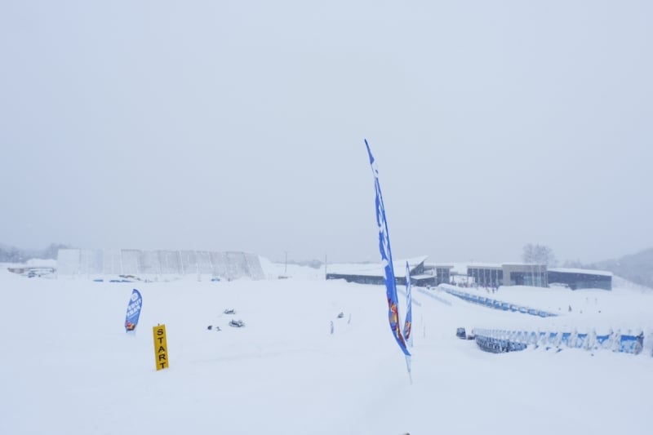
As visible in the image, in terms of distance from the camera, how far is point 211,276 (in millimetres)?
62062

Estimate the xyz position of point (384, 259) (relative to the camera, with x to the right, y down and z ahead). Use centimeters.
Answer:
(115, 85, 716)

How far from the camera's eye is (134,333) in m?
21.1

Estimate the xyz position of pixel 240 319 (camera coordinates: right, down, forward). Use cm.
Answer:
(-766, 908, 3184)

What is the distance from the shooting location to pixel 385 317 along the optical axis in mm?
37469

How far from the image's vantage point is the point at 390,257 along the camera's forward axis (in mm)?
7109

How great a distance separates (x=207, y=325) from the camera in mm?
28953

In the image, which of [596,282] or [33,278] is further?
[596,282]

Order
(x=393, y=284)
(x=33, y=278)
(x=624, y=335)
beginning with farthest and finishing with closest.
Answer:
(x=33, y=278) > (x=624, y=335) > (x=393, y=284)

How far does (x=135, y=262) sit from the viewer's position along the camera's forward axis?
60.8 meters

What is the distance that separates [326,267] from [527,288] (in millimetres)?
39102

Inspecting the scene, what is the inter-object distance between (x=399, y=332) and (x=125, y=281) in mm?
53893

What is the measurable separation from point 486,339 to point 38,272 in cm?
7937

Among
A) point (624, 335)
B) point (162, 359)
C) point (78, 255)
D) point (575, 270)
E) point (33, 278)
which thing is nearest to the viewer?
point (624, 335)

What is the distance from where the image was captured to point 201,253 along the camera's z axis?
67.6m

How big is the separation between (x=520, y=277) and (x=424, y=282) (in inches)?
715

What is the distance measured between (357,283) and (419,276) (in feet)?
47.4

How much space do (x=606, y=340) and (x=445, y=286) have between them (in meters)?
48.7

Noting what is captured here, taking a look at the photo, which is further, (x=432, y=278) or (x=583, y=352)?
(x=432, y=278)

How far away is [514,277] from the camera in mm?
70625

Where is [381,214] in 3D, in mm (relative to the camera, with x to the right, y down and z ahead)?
(1128, -67, 7328)

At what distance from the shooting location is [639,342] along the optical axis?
29.0ft

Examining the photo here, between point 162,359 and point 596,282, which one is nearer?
point 162,359
